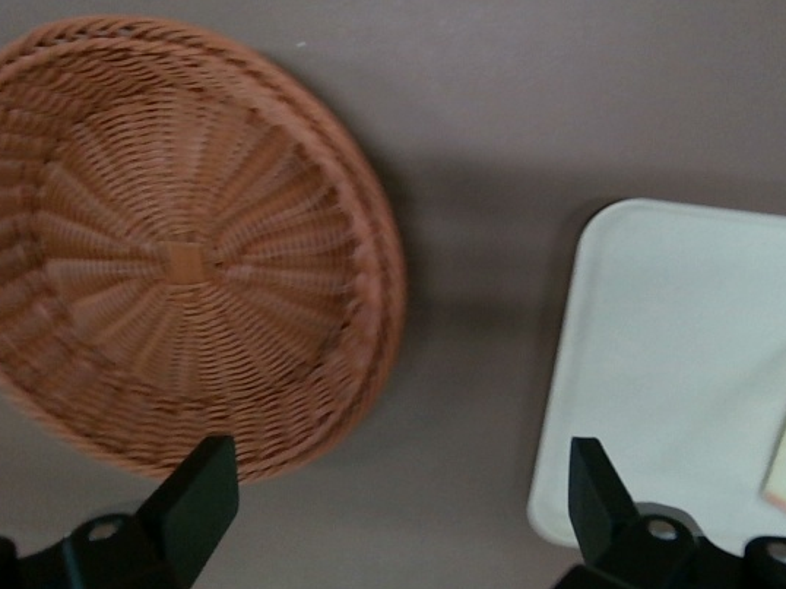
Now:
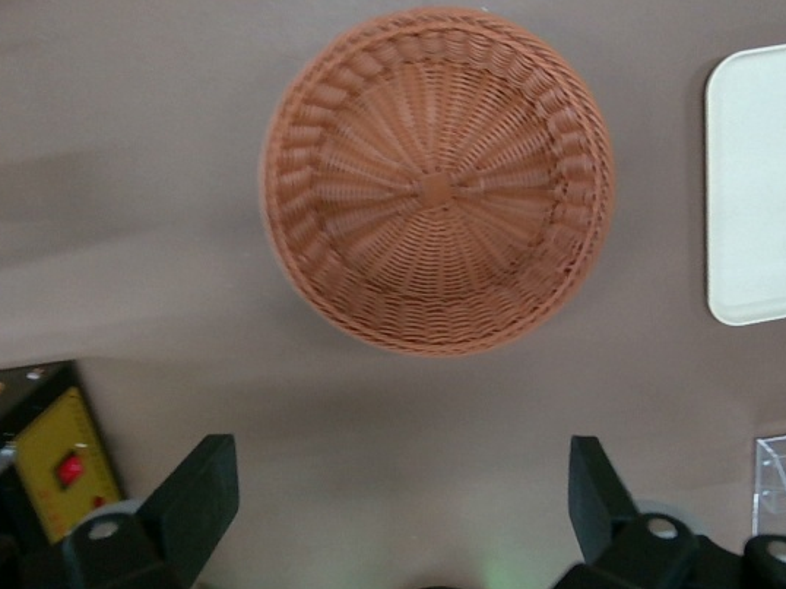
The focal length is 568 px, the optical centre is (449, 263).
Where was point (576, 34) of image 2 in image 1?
[420, 111]
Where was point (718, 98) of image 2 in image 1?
[598, 250]
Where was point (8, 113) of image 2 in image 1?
out of view
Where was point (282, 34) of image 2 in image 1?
[24, 0]
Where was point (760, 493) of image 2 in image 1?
out of view
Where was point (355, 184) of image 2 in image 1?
[86, 224]
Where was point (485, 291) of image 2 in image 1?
[236, 405]
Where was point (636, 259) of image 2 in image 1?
[448, 420]
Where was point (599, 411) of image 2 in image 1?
[369, 583]
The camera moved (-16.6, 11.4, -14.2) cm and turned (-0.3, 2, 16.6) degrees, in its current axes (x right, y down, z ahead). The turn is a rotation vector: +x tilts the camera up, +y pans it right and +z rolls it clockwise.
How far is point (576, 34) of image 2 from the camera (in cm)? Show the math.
Match in image 1: (420, 111)
Lens distortion: small
With the camera's turn undone = (420, 111) rotated by (0.3, -2, -16.6) degrees = (357, 125)
Parallax in x = 357 - 576 = -219 px
Pixels from centre = 357 - 449 = -92 px
Depth = (focal length · move right - pixels from centre · move ahead) / parallax = (568 · (-16.6) - (-92) · (-14.2)) / (-219) = (-9428.8 - 1306.4) / (-219) = -10735.2 / (-219) = 49.0 cm
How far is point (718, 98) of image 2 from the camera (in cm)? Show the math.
Match in image 1: (598, 250)
Lens distortion: small
With the camera's turn undone = (598, 250) rotated by (0.3, -2, -16.6) degrees = (567, 208)
Parallax in x = 567 - 718 = -151 px
Pixels from centre = 567 - 449 = 118 px
Depth = (focal length · move right - pixels from centre · move ahead) / parallax = (568 · (-16.6) - 118 · (-14.2)) / (-151) = (-9428.8 - (-1675.6)) / (-151) = -7753.2 / (-151) = 51.3 cm
